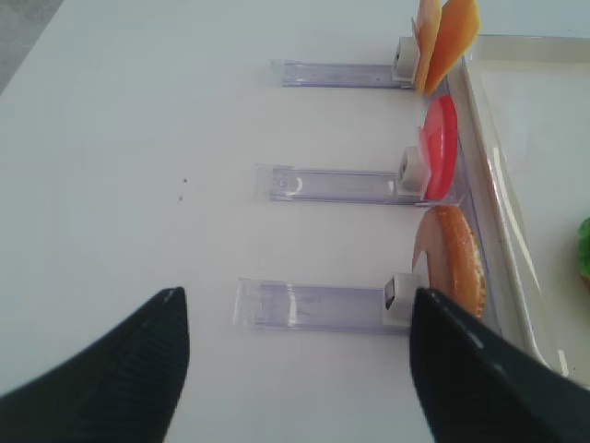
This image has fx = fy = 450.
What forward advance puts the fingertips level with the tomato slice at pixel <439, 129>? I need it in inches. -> 9.0 in
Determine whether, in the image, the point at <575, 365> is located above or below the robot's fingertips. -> below
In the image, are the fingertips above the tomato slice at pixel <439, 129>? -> no
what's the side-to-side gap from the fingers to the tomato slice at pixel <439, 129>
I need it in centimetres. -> 10.7 cm right
